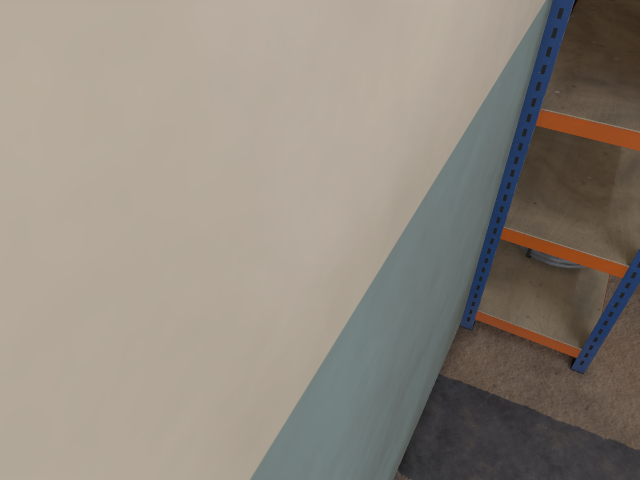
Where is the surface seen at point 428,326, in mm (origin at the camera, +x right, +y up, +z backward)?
(195, -156, -967)

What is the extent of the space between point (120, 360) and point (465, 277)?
48.42 inches

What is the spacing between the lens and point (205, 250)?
0.686 ft

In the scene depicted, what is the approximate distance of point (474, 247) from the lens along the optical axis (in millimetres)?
1284

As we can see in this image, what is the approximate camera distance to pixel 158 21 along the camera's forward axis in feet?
0.487

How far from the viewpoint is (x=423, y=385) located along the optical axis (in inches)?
50.09

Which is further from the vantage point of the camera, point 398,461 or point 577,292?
point 577,292

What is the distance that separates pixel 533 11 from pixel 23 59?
88.6 centimetres

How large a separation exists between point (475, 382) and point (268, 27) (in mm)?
1549

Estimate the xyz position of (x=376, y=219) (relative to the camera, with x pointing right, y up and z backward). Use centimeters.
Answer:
(4.4, 1.6, -41.7)

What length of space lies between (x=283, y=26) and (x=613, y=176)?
161.1 centimetres

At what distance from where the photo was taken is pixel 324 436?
503 millimetres

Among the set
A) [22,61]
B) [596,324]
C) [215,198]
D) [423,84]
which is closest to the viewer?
[22,61]

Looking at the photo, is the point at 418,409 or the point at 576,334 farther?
the point at 576,334

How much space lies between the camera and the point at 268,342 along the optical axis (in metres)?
0.300

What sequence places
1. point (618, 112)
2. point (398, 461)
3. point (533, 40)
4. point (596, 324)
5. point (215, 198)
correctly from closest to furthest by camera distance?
point (215, 198), point (533, 40), point (618, 112), point (398, 461), point (596, 324)

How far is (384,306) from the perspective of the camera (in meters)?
0.555

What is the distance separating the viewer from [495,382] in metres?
1.584

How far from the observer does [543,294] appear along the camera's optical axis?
1695 mm

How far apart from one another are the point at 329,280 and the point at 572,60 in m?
1.241

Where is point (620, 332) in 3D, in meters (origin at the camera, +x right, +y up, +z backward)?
(0.956, -0.294, -1.710)

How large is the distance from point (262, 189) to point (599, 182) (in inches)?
61.11
